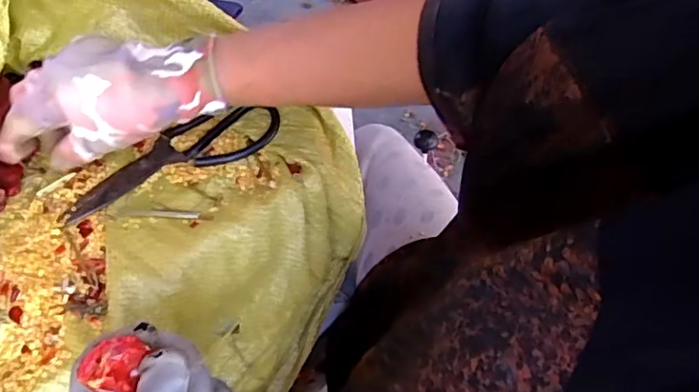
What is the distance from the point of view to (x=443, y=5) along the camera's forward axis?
1.175 ft

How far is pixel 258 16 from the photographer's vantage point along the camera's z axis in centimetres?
175.3

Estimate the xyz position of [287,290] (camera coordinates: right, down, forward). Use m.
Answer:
(-0.052, 0.079, 0.465)

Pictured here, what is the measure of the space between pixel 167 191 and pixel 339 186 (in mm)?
154

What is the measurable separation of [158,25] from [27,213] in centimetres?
19.1

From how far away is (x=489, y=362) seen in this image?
0.273m

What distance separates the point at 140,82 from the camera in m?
0.363

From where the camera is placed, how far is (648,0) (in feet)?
0.896

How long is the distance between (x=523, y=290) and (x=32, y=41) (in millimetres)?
459

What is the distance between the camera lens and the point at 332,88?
0.384 metres

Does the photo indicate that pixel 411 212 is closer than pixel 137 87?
No

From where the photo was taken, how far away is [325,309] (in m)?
0.542

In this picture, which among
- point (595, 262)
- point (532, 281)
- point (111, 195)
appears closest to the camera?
point (595, 262)

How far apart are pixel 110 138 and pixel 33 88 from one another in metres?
0.056

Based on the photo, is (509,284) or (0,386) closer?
(509,284)

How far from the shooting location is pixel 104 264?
40.0cm

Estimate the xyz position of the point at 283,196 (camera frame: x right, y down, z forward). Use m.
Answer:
(-0.054, 0.000, 0.449)

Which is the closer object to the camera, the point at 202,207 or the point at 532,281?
the point at 532,281

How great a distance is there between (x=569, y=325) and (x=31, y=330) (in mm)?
338

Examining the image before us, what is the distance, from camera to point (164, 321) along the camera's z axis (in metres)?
0.399

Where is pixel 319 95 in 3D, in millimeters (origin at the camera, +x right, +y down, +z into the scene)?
(-21, -71, 391)

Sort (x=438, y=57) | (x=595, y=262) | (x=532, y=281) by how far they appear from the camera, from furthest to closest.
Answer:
(x=438, y=57)
(x=532, y=281)
(x=595, y=262)

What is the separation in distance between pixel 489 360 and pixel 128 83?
27.7 cm
